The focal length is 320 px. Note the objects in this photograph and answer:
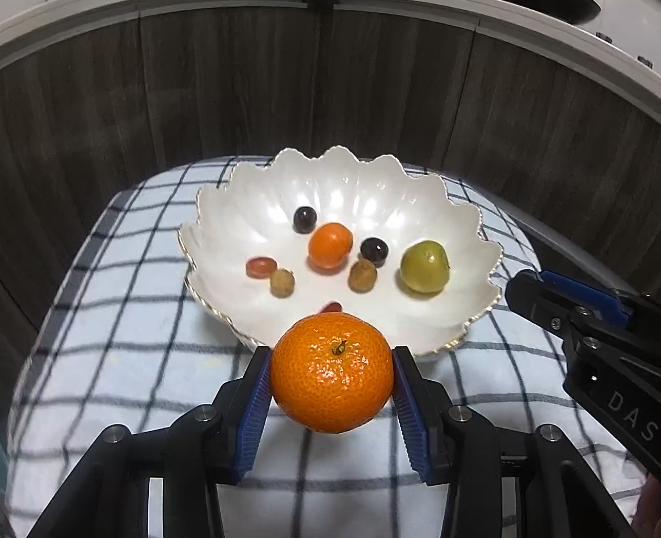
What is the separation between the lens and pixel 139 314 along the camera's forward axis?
0.821 feet

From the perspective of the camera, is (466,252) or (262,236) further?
(262,236)

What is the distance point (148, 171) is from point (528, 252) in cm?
66.4

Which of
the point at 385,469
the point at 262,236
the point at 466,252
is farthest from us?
the point at 262,236

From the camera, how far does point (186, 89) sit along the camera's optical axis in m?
0.485

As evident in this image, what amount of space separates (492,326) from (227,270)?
25.8 cm

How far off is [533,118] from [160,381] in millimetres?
654

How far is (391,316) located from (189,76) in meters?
0.553

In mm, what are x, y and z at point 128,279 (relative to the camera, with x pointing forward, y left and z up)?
(277, 207, -10)

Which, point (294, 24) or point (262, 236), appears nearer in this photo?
point (262, 236)

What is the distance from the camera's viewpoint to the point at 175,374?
21.7 cm

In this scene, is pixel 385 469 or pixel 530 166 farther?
pixel 530 166

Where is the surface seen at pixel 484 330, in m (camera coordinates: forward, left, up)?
(0.273, -0.147, -0.058)

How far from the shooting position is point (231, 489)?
6.34 inches

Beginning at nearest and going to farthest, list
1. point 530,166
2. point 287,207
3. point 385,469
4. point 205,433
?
point 205,433, point 385,469, point 287,207, point 530,166

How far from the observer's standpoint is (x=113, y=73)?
35.5cm

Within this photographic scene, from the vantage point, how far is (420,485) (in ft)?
0.564

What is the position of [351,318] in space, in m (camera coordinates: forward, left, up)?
(0.114, -0.008, -0.018)

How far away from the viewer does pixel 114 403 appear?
187 mm

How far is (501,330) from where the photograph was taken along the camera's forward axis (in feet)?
0.893

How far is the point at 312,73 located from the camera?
696mm

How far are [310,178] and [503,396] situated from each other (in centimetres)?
30.6

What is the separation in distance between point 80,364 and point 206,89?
540 mm
